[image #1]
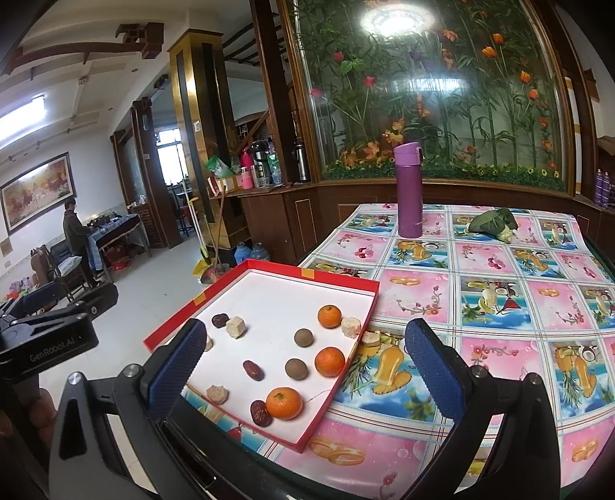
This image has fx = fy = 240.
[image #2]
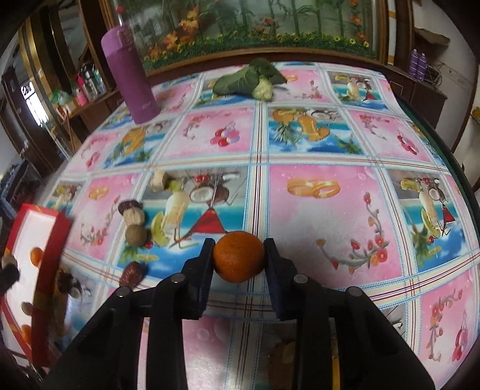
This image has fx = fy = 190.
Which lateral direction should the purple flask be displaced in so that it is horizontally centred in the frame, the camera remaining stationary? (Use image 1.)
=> Left
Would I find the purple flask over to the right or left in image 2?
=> Left
